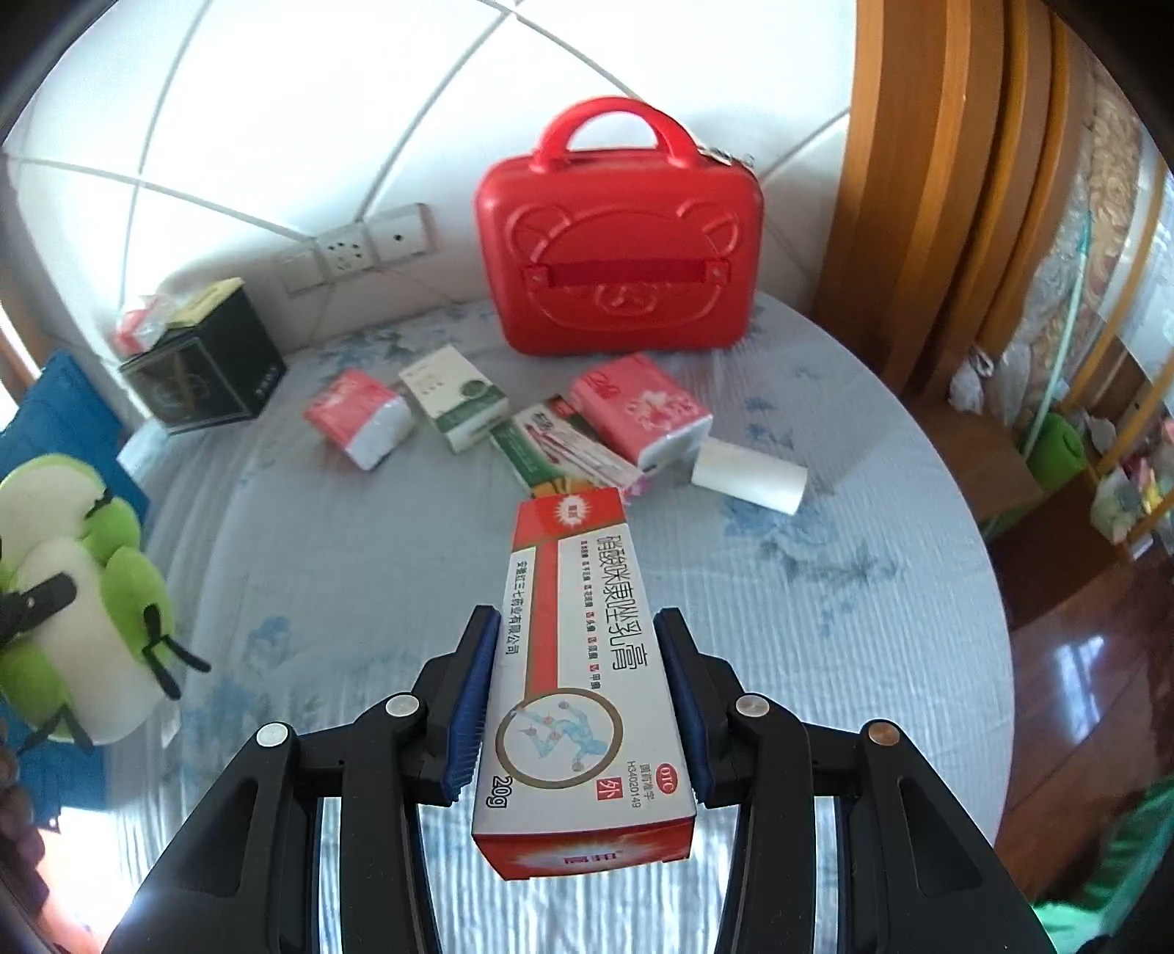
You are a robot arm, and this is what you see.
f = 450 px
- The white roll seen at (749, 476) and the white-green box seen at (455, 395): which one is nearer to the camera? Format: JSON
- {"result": "white roll"}
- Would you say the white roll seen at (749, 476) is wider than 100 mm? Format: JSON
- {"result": false}
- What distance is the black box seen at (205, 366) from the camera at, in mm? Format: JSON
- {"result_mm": 444}
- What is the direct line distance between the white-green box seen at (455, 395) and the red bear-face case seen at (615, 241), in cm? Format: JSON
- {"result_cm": 22.6}
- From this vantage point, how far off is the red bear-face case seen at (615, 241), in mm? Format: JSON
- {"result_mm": 378}
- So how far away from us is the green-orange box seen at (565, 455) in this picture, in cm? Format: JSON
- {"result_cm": 39.9}
